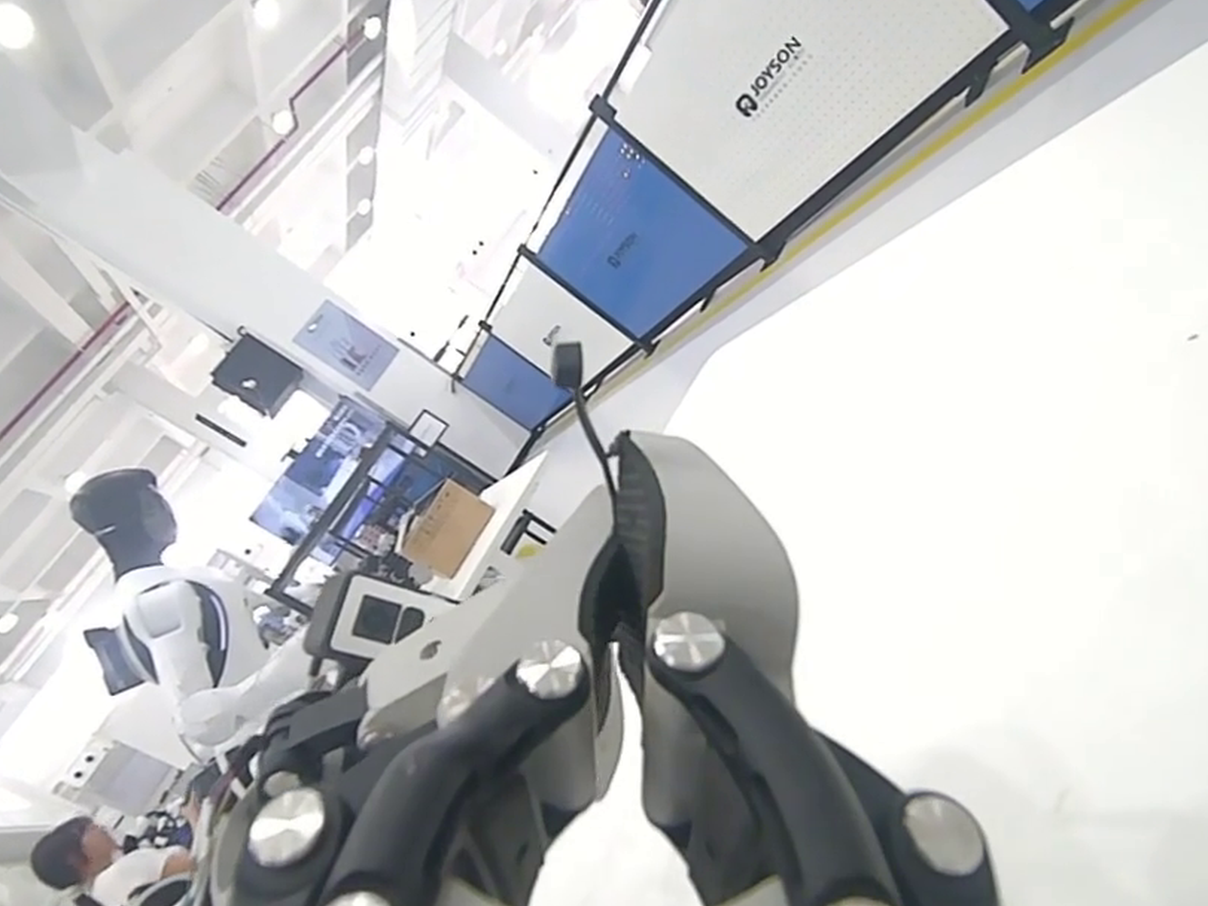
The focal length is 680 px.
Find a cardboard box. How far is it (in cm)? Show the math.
Position in the image: (453, 520)
Edge pixels: (425, 565), (469, 492)
Span in pixels = sqrt((469 - 425)^2 + (565 - 492)^2) = 85 px
Physical span: about 22.0 cm
Distance = focal length * physical span / span in pixels = 680 * 22.0 / 85 = 176.0 cm
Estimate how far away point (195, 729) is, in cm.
134.1
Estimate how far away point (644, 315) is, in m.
3.908
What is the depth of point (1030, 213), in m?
0.392
